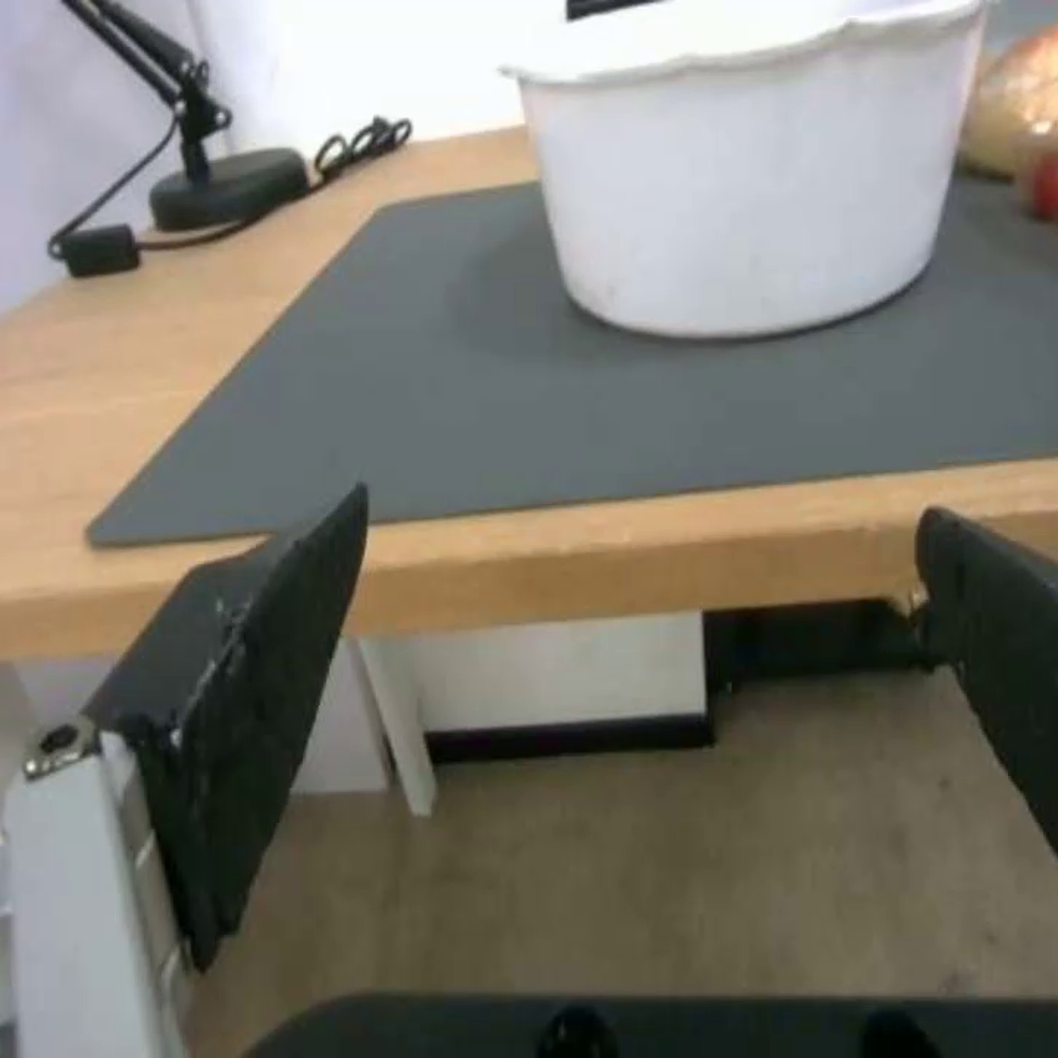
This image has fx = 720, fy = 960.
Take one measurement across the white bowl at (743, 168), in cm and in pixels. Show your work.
True span ≈ 18.4 cm
Edges: (540, 168), (951, 168)
Apparent span = 951 − 540 = 411 px
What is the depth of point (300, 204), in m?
0.69
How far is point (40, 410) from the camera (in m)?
0.41
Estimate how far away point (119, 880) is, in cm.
6.3
